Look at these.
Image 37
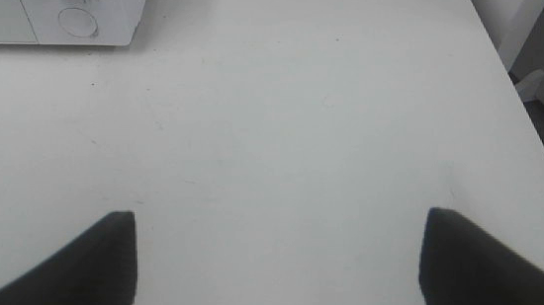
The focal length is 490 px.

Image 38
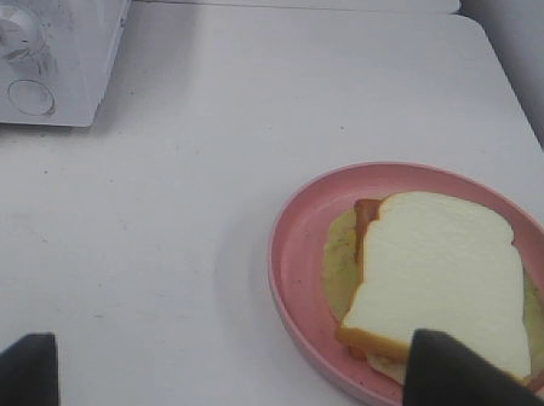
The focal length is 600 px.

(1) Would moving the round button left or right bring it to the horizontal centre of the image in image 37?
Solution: right
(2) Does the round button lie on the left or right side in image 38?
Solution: left
